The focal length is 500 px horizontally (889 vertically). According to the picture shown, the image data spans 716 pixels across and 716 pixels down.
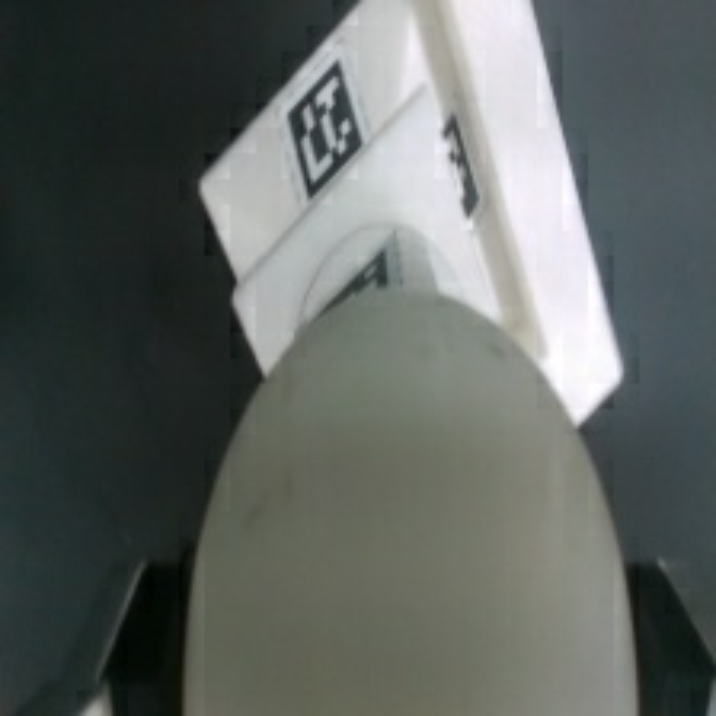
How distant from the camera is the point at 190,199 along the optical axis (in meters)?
0.185

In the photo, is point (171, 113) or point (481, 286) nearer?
point (481, 286)

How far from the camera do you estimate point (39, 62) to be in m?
0.173

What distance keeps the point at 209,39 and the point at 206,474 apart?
95 millimetres

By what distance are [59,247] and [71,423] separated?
0.040 m

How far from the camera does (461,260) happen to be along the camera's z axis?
0.128 metres

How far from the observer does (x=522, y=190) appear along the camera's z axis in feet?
0.533

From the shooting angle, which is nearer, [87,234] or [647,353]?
[87,234]

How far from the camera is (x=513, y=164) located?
0.161m

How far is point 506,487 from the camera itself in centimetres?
7.0

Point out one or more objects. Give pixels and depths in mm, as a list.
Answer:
- bulb (401, 513): 68 mm

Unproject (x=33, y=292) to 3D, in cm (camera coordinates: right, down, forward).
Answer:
(-12.3, -1.2, 18.9)

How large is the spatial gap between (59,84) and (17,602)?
0.125m

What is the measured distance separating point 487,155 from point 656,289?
0.089 meters

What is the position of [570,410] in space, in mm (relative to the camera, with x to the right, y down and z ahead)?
(73, 12, 178)

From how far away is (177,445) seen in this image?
8.02 inches

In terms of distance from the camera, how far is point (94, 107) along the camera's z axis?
6.97 inches

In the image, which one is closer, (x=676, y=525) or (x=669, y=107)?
(x=669, y=107)
